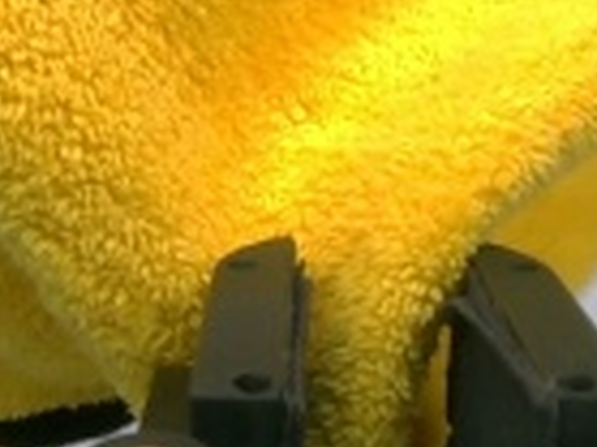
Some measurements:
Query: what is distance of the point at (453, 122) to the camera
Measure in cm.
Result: about 12.5 cm
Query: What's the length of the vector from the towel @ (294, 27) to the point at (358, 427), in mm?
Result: about 57 mm
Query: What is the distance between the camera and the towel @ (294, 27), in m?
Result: about 0.127 m
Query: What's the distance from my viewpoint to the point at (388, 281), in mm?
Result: about 99 mm
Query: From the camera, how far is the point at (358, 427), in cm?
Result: about 9.7 cm
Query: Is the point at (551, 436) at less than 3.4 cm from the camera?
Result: no
